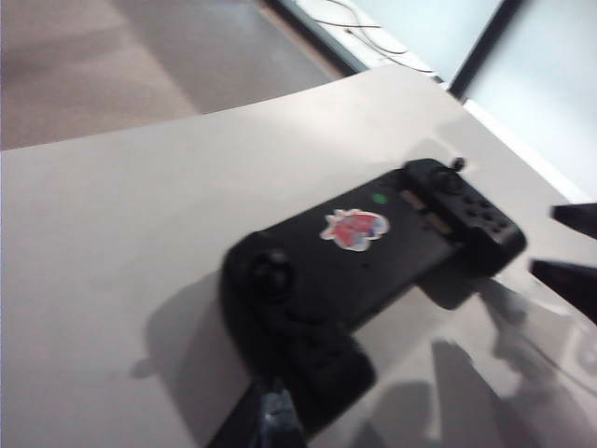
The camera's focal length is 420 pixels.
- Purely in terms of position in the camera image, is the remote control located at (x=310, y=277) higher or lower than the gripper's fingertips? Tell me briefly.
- In the camera image, the remote control located at (x=310, y=277) appears higher than the gripper's fingertips.
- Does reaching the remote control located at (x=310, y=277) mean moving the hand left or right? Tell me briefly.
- It's right for the remote control located at (x=310, y=277).
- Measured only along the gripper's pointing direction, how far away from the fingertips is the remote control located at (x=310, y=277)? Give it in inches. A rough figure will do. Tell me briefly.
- Close to 5 inches.
